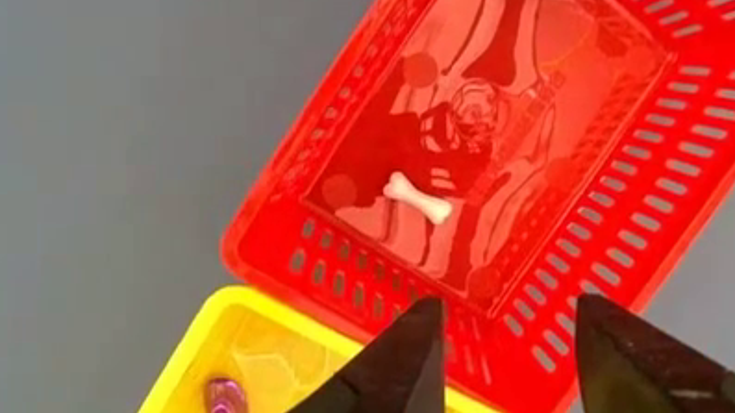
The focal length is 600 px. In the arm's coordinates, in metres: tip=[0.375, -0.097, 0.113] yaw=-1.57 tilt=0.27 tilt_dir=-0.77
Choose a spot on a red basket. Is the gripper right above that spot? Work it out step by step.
Red basket: pixel (535, 139)
Spot straight below the gripper: (420, 230)
Error right in the image: about 0.043 m
Error up in the image: about 0.033 m
Image right, in the arm's axes = (cos(yaw), sin(yaw)) = (cos(-1.57), sin(-1.57)) = (0.001, -1.000)
Image up, in the arm's axes = (-sin(yaw), cos(yaw)) = (1.000, 0.001)
Move = error right * image right + error up * image up = 0.043 * (0.001, -1.000) + 0.033 * (1.000, 0.001) = (0.033, -0.043) m
New position = tip + move = (0.375, -0.097) + (0.033, -0.043) = (0.408, -0.140) m
Distance to move = sqrt(0.033^2 + (-0.043)^2) = 0.054 m
Lined up (within 0.02 m)? 0.054 >= 0.02, so no
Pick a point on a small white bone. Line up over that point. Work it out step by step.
Small white bone: pixel (417, 200)
Spot straight below the gripper: (420, 230)
Error right in the image: about -0.002 m
Error up in the image: about 0.012 m
Image right, in the arm's axes = (cos(yaw), sin(yaw)) = (cos(-1.57), sin(-1.57)) = (0.001, -1.000)
Image up, in the arm's axes = (-sin(yaw), cos(yaw)) = (1.000, 0.001)
Move = error right * image right + error up * image up = -0.002 * (0.001, -1.000) + 0.012 * (1.000, 0.001) = (0.012, 0.002) m
New position = tip + move = (0.375, -0.097) + (0.012, 0.002) = (0.387, -0.095) m
Distance to move = sqrt(0.012^2 + 0.002^2) = 0.012 m
Already lined up (within 0.02 m)? 0.012 < 0.02, so yes
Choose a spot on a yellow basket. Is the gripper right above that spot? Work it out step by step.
Yellow basket: pixel (276, 365)
Spot straight below the gripper: (420, 230)
Error right in the image: about -0.053 m
Error up in the image: about -0.049 m
Image right, in the arm's axes = (cos(yaw), sin(yaw)) = (cos(-1.57), sin(-1.57)) = (0.001, -1.000)
Image up, in the arm's axes = (-sin(yaw), cos(yaw)) = (1.000, 0.001)
Move = error right * image right + error up * image up = -0.053 * (0.001, -1.000) + (-0.049) * (1.000, 0.001) = (-0.049, 0.053) m
New position = tip + move = (0.375, -0.097) + (-0.049, 0.053) = (0.326, -0.044) m
Distance to move = sqrt((-0.049)^2 + 0.053^2) = 0.072 m
Lined up (within 0.02 m)? 0.072 >= 0.02, so no
